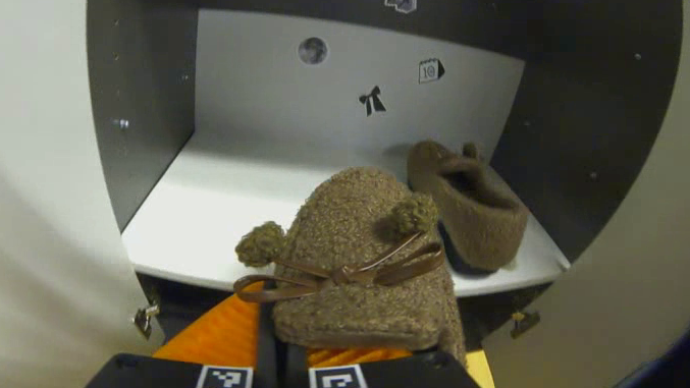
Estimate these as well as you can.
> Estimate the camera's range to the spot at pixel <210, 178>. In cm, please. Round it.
36
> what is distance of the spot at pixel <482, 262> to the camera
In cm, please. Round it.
28
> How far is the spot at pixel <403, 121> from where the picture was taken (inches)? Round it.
19
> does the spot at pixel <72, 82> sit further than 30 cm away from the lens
No.
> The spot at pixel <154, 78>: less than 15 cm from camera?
No.
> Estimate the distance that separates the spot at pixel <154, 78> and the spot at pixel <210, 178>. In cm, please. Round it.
15
